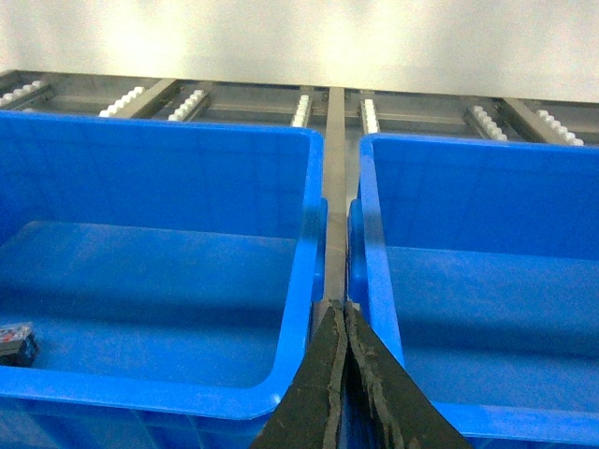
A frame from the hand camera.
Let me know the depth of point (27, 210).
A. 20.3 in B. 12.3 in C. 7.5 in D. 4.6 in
A. 20.3 in

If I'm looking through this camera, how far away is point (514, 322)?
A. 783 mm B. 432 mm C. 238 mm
B. 432 mm

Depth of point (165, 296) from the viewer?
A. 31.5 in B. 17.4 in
B. 17.4 in

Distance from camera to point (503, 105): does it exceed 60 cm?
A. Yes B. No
A. Yes

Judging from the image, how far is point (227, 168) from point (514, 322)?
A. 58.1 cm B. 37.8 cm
B. 37.8 cm

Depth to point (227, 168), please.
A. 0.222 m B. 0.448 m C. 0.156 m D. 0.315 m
B. 0.448 m

